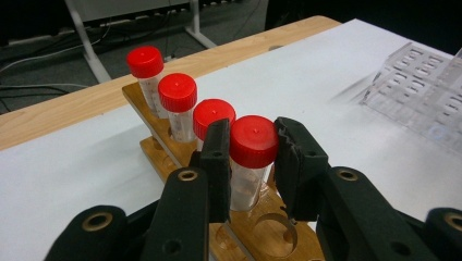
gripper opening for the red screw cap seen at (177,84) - 0.8 in
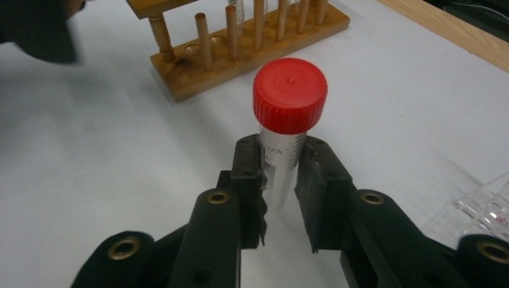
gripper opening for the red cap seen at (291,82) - 0.6 in
